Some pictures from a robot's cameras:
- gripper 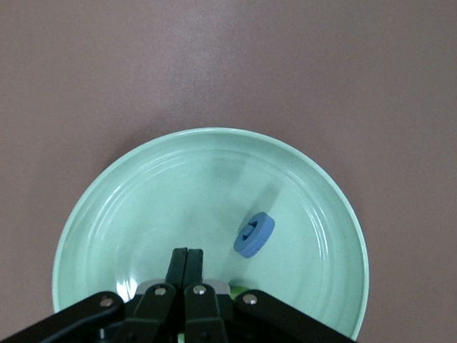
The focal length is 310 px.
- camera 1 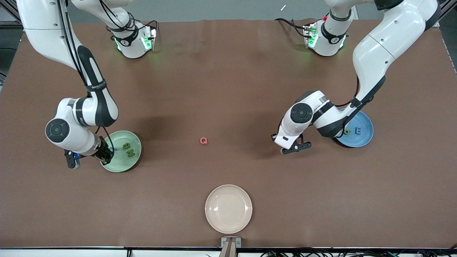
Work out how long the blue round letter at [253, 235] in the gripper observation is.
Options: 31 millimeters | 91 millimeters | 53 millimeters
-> 31 millimeters
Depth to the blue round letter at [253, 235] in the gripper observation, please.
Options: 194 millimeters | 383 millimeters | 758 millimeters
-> 194 millimeters
